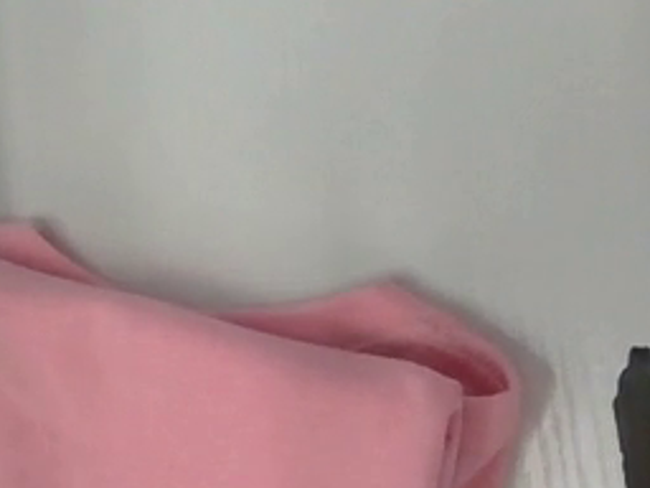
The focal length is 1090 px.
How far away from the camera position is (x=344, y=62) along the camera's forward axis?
308 mm

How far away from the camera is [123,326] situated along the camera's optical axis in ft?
1.07

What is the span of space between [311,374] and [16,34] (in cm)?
17.2

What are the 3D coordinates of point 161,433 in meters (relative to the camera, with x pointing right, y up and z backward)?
(-0.049, -0.057, -0.326)

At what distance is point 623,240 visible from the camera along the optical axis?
26.4 cm

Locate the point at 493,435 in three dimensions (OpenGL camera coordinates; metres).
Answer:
(0.042, -0.048, -0.272)

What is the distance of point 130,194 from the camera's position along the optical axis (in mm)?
344

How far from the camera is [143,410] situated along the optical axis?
1.080 ft

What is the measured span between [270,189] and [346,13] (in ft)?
0.18

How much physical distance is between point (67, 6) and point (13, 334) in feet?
0.36

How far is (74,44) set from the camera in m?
0.36

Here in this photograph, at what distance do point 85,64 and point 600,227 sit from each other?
18.1 cm

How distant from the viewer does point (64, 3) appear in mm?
365

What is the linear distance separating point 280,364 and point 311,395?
1.3cm

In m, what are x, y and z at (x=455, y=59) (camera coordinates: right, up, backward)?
(0.035, 0.049, -0.290)

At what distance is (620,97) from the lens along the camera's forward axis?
0.873 ft

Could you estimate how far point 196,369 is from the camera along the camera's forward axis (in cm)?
31.4

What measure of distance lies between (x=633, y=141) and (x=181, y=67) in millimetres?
144
